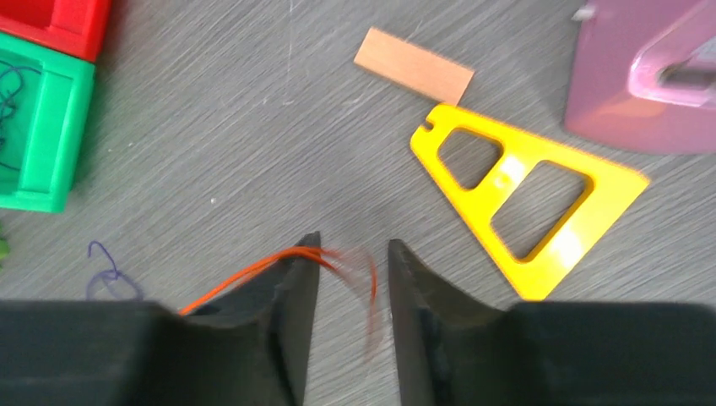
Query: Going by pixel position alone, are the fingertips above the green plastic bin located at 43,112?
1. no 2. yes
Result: 1.
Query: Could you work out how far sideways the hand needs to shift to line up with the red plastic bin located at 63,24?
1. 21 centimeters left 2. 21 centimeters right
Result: 1.
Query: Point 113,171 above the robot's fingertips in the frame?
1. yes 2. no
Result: 1.
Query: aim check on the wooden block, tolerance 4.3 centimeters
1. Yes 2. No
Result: 1.
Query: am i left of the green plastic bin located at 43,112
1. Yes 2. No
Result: 2.
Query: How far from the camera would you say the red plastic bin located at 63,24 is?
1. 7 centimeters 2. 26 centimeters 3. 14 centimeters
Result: 2.
